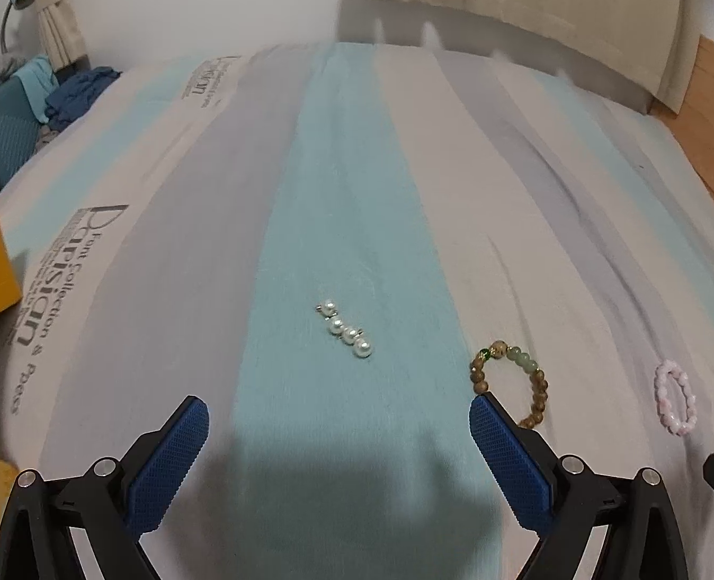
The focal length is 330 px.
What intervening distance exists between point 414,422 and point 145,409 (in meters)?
0.16

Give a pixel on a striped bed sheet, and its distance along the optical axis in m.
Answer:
(340, 186), 0.314 m

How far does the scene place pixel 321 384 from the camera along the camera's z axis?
182 millimetres

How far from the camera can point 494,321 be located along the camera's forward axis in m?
0.22

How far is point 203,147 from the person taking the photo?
37.4 cm

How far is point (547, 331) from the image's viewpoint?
0.704 feet

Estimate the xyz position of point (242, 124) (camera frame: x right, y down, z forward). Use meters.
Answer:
(-0.164, -0.248, 0.418)

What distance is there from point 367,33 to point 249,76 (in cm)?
40.8

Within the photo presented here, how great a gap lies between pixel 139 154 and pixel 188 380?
39.2 cm

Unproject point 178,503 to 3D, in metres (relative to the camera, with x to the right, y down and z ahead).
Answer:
(-0.094, 0.113, 0.126)

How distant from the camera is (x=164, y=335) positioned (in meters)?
0.19

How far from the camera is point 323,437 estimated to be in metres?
0.16

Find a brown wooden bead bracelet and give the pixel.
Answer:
(515, 381)

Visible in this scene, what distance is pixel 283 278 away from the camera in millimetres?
232

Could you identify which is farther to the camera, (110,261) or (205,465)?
(110,261)

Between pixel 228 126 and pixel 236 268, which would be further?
pixel 228 126

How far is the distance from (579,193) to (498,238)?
0.21 m

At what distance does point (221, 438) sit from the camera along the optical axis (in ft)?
0.51

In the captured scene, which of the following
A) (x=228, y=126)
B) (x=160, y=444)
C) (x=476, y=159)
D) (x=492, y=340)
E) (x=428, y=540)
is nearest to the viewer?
(x=160, y=444)
